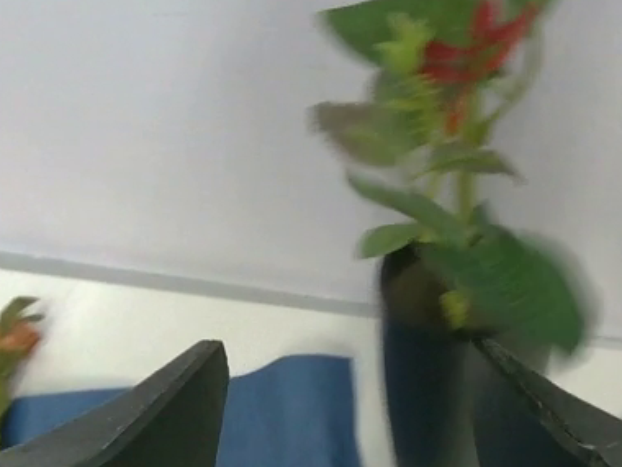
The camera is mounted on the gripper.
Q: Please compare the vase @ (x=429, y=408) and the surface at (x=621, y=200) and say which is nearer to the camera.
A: vase @ (x=429, y=408)
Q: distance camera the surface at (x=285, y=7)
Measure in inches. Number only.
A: 13.8
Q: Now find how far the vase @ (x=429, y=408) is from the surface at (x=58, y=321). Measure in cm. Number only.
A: 43.3
